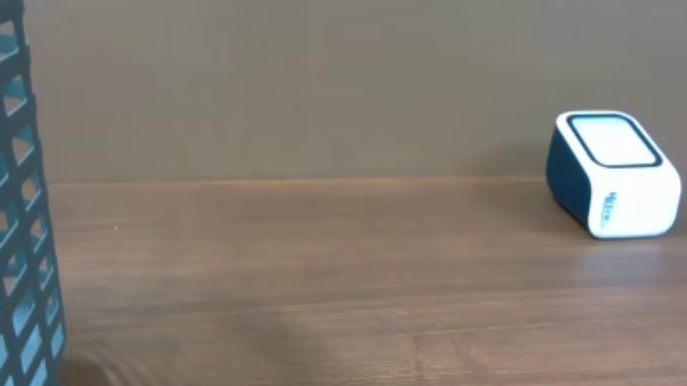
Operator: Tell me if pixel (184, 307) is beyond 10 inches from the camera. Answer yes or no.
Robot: yes
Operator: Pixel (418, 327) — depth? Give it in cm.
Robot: about 39.3 centimetres
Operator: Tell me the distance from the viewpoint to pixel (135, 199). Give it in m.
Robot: about 0.574 metres
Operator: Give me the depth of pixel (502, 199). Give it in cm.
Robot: about 59.1 centimetres
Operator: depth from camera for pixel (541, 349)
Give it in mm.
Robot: about 373 millimetres
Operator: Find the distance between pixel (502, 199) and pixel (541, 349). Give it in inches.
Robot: about 9.6 inches
